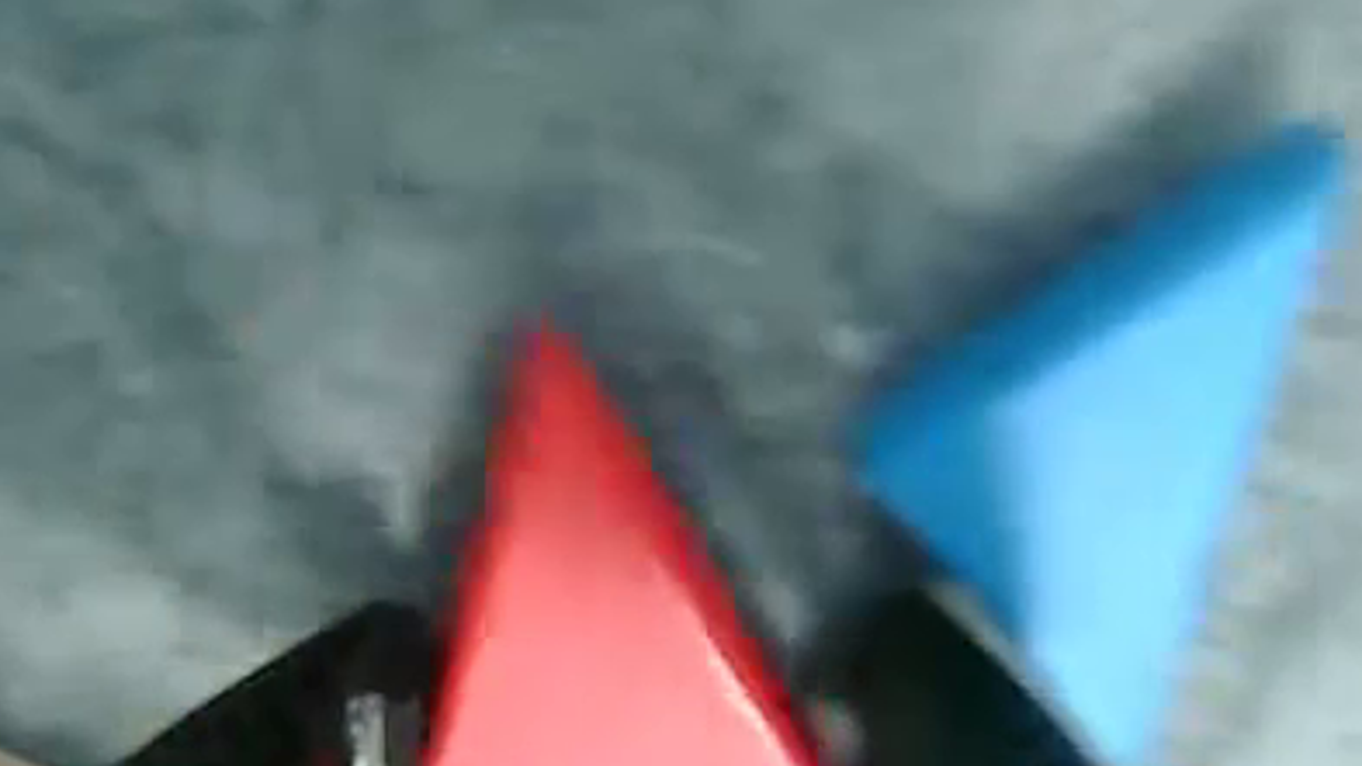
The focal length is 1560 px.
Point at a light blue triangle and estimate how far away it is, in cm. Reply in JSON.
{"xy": [1065, 455], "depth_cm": 10.1}
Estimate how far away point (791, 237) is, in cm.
10.0
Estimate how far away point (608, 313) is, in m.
0.10
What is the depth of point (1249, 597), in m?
0.11
